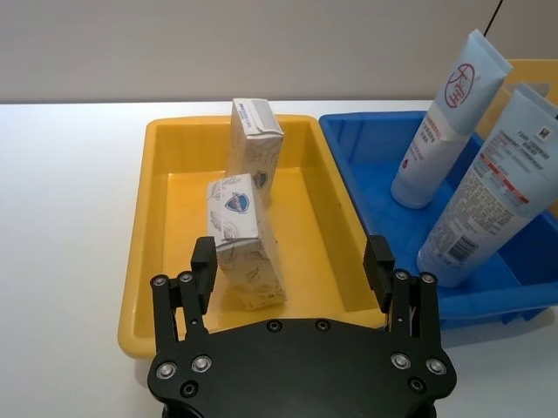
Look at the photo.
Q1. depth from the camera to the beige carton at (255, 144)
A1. approximately 0.288m

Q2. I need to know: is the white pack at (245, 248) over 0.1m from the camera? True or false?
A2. true

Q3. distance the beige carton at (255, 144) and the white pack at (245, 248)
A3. approximately 0.104m

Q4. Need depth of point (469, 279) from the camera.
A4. approximately 0.333m

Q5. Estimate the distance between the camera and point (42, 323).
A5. approximately 0.272m

